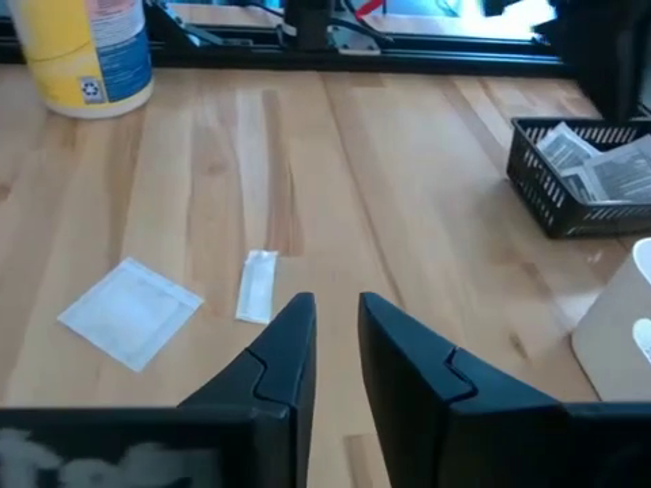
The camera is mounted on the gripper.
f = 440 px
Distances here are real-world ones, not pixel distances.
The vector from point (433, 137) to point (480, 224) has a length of 4.8 in.
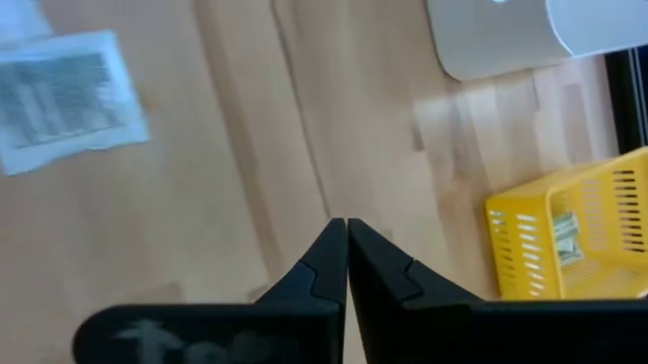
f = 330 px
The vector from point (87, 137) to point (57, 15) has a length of 2.1 in.
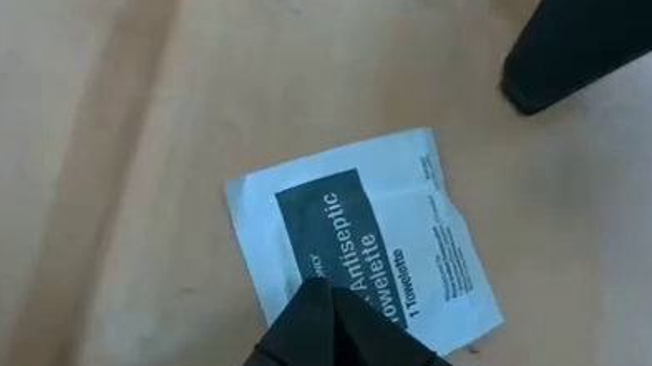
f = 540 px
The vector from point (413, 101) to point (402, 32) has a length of 0.8 in.
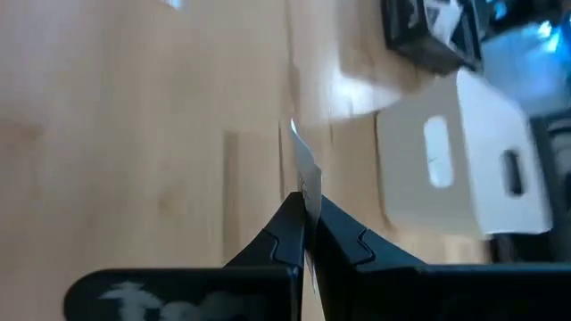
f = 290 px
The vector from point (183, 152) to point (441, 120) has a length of 7.8 in.
